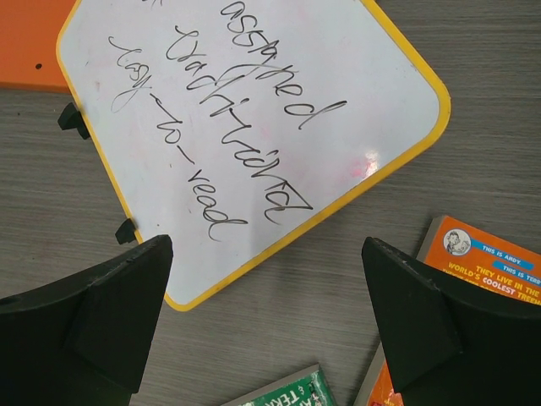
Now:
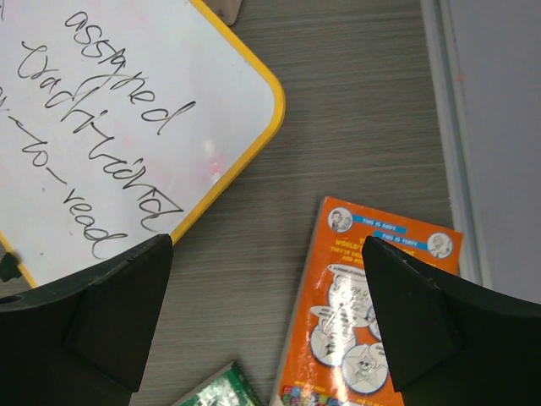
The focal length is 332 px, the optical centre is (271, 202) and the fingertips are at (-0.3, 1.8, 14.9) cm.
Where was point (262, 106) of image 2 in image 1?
[423, 115]
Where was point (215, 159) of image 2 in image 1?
[359, 162]
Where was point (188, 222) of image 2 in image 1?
[315, 220]
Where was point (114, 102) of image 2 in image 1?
[257, 92]
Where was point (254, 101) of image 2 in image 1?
[415, 108]
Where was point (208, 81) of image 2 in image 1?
[365, 82]
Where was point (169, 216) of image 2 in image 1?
[296, 212]
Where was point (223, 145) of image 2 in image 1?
[370, 149]
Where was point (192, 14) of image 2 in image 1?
[359, 13]
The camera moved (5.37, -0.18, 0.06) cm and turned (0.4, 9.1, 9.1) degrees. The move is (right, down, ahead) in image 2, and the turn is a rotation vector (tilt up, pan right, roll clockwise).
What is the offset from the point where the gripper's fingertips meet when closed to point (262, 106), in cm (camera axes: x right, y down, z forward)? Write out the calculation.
In image 1: (423, 115)
Lens distortion: small
With the camera's turn undone = (423, 115) rotated by (-0.4, -9.1, -9.1) degrees = (349, 104)
Disparity in x = 349 - 262 = 87 px
Pixels from centre = 349 - 271 = 78 px
Depth = (focal length · move right - pixels from centre · move ahead) / disparity = (332 · 5.37 - 78 · 0.06) / 87 = (1782.84 - 4.68) / 87 = 1778.16 / 87 = 20.4 cm
Right of the camera = (x - centre x) · depth / focal length = (262 - 271) · 20.4 / 332 = -0.6 cm
Down from the camera = (y - centre y) · depth / focal length = (106 - 202) · 20.4 / 332 = -5.9 cm
From the fingertips = (right, down, depth) - fingertips = (-0.6, -5.9, 20.4) - (-0.3, 1.8, 14.9) = (-0.3, -7.7, 5.5) cm
Between the fingers? no
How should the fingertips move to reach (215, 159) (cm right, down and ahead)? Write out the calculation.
In image 1: (359, 162)
Lens distortion: small
With the camera's turn undone = (359, 162) rotated by (-0.4, -9.1, -9.1) degrees = (298, 156)
Disparity in x = 298 - 215 = 83 px
Pixels from centre = 298 - 271 = 27 px
Depth = (focal length · move right - pixels from centre · move ahead) / disparity = (332 · 5.37 - 27 · 0.06) / 83 = (1782.84 - 1.62) / 83 = 1781.22 / 83 = 21.5 cm
Right of the camera = (x - centre x) · depth / focal length = (215 - 271) · 21.5 / 332 = -3.6 cm
Down from the camera = (y - centre y) · depth / focal length = (159 - 202) · 21.5 / 332 = -2.8 cm
From the fingertips = (right, down, depth) - fingertips = (-3.6, -2.8, 21.5) - (-0.3, 1.8, 14.9) = (-3.3, -4.6, 6.6) cm
Between the fingers? no
